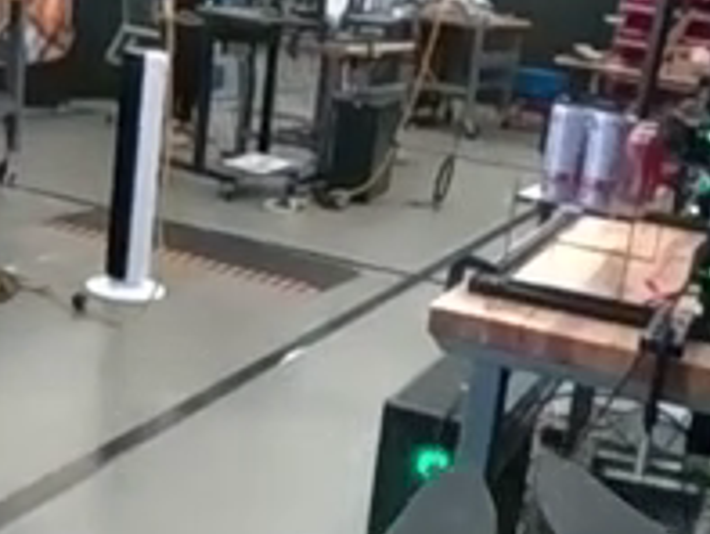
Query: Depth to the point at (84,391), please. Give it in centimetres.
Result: About 357.0 centimetres.
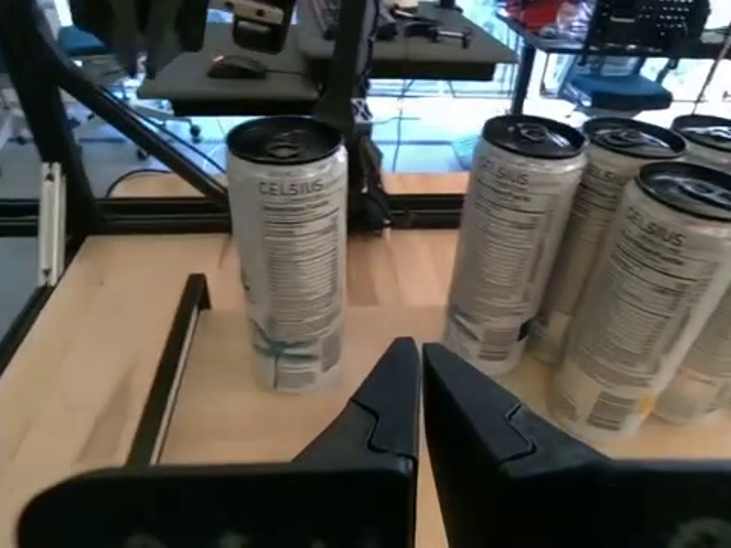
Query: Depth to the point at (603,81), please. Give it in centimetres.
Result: About 268.2 centimetres.
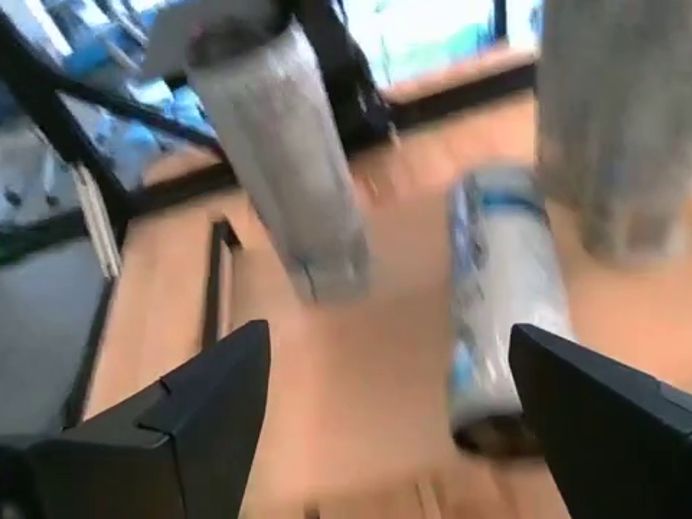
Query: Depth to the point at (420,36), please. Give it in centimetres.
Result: About 289.4 centimetres.
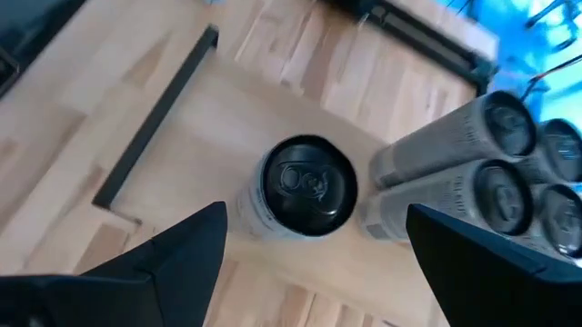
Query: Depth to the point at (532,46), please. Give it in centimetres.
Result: About 230.0 centimetres.
